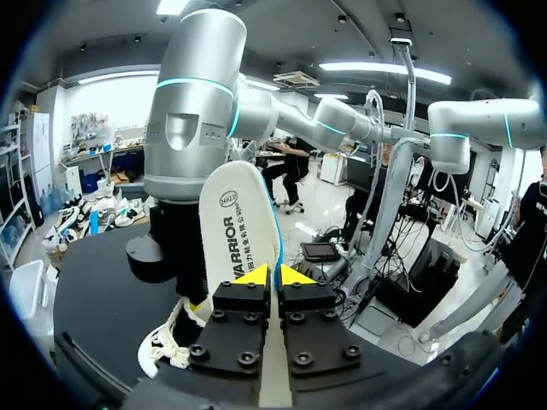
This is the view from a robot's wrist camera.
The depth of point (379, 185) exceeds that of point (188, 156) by 35.5 in.
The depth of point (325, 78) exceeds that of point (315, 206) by 53.1 in.
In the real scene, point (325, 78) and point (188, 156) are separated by 219.1 in, point to point.
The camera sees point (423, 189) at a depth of 28.1 in.
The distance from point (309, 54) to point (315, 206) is 148.3 in.
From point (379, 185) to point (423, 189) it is 13.9 in.
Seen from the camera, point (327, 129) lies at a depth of 20.8 in.
